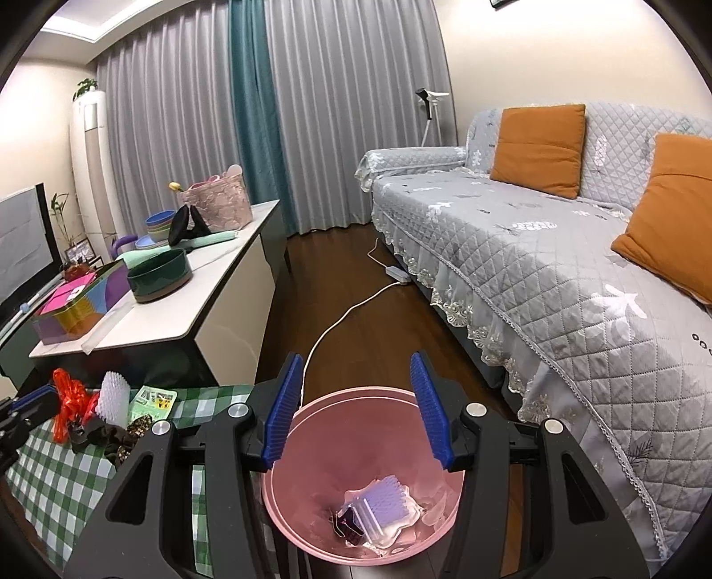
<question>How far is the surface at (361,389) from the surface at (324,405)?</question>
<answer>6 centimetres.</answer>
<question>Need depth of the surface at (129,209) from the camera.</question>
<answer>170 centimetres.</answer>
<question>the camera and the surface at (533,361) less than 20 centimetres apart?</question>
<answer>No.</answer>
